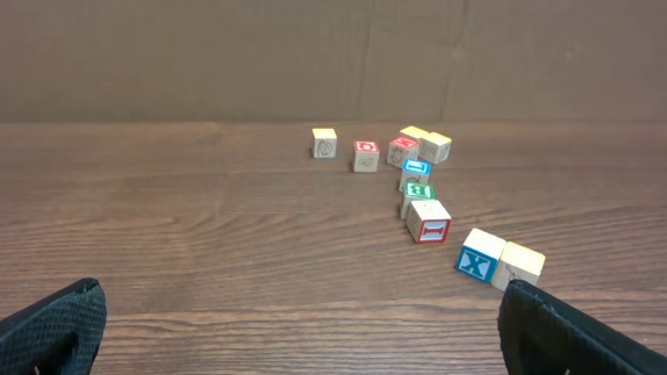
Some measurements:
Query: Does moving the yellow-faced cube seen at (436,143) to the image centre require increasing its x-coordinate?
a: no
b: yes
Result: a
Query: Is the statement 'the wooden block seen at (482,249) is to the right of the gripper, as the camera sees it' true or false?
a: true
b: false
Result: a
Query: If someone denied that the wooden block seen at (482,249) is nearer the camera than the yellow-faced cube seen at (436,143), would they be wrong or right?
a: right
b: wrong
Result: b
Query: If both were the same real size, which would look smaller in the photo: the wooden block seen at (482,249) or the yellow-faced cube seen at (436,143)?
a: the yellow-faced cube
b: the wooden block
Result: a
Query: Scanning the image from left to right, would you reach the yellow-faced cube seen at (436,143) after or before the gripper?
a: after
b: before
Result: a
